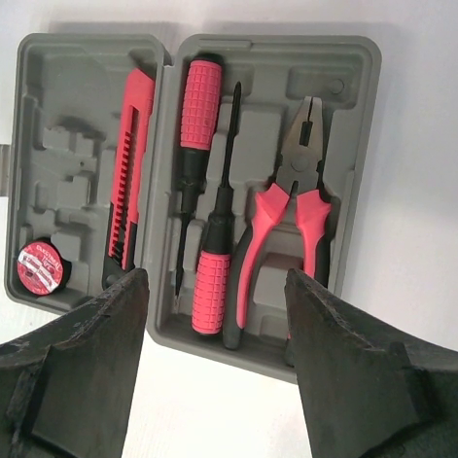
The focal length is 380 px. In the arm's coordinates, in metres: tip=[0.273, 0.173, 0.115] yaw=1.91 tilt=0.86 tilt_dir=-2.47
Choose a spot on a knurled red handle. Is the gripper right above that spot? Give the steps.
Knurled red handle: at (212, 272)
Going straight down, the gripper lands at: (270, 246)
Error right in the image ~ -0.034 m
Error up in the image ~ -0.018 m
Image right, in the arm's axes = (cos(yaw), sin(yaw)) = (cos(1.91), sin(1.91)) = (-0.333, 0.943)
Image up, in the arm's axes = (-sin(yaw), cos(yaw)) = (-0.943, -0.333)
Move = error right * image right + error up * image up = -0.034 * (-0.333, 0.943) + (-0.018) * (-0.943, -0.333) = (0.028, -0.026) m
Target = tip + move = (0.273, 0.173) + (0.028, -0.026) = (0.301, 0.147) m
Length of the move = sqrt(0.028**2 + (-0.026)**2) = 0.038 m
Lined up (within 0.02 m)? 0.038 >= 0.02, so no
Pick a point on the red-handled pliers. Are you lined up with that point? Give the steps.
Red-handled pliers: at (302, 141)
Going straight down, the gripper lands at: (270, 246)
Error right in the image ~ 0.020 m
Error up in the image ~ 0.063 m
Image right, in the arm's axes = (cos(yaw), sin(yaw)) = (cos(1.91), sin(1.91)) = (-0.333, 0.943)
Image up, in the arm's axes = (-sin(yaw), cos(yaw)) = (-0.943, -0.333)
Move = error right * image right + error up * image up = 0.020 * (-0.333, 0.943) + 0.063 * (-0.943, -0.333) = (-0.066, -0.002) m
Target = tip + move = (0.273, 0.173) + (-0.066, -0.002) = (0.207, 0.171) m
Length of the move = sqrt((-0.066)**2 + (-0.002)**2) = 0.066 m
Lined up (within 0.02 m)? 0.066 >= 0.02, so no
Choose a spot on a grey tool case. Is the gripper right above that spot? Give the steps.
Grey tool case: at (54, 172)
Going straight down, the gripper lands at: (270, 246)
Error right in the image ~ -0.169 m
Error up in the image ~ 0.049 m
Image right, in the arm's axes = (cos(yaw), sin(yaw)) = (cos(1.91), sin(1.91)) = (-0.333, 0.943)
Image up, in the arm's axes = (-sin(yaw), cos(yaw)) = (-0.943, -0.333)
Move = error right * image right + error up * image up = -0.169 * (-0.333, 0.943) + 0.049 * (-0.943, -0.333) = (0.010, -0.176) m
Target = tip + move = (0.273, 0.173) + (0.010, -0.176) = (0.283, -0.003) m
Length of the move = sqrt(0.010**2 + (-0.176)**2) = 0.176 m
Lined up (within 0.02 m)? 0.176 >= 0.02, so no
